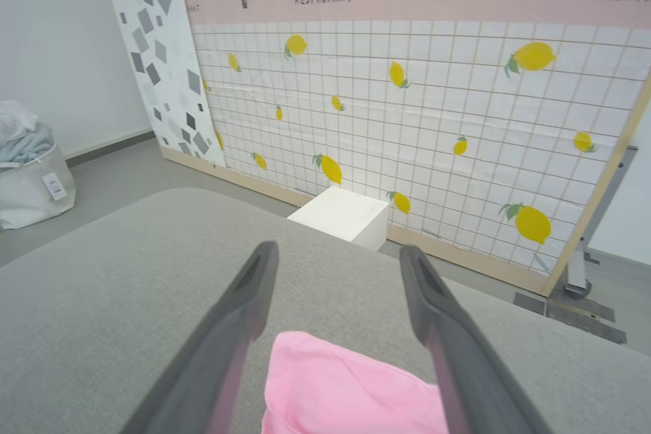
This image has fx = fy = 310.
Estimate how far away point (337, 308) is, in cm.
34.4
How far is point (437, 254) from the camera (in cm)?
92.0
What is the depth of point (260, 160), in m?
1.210
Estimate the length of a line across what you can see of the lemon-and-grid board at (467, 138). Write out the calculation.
Actual size ≈ 123.1 cm
Edges: (220, 138), (618, 138)
Apparent size = 618 − 220 = 398 px
